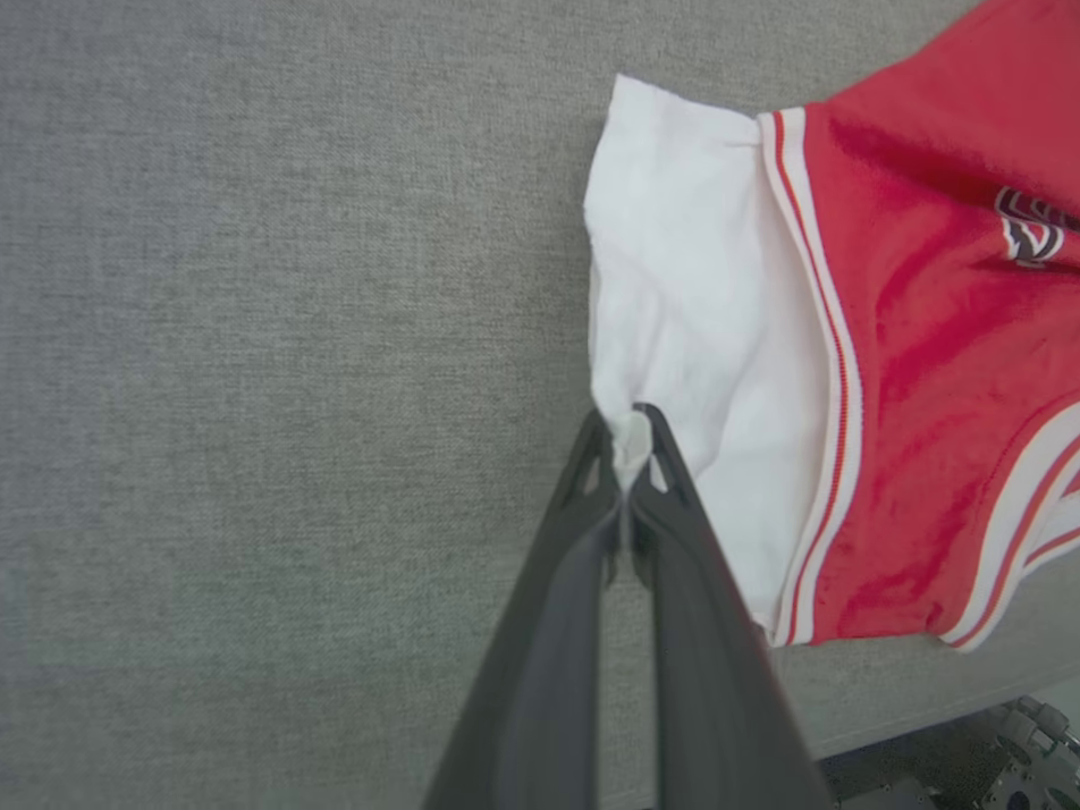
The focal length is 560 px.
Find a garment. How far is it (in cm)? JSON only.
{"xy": [961, 285], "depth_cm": 19.6}
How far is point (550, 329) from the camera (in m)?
0.156
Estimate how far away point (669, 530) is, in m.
0.076
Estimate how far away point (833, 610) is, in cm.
17.8
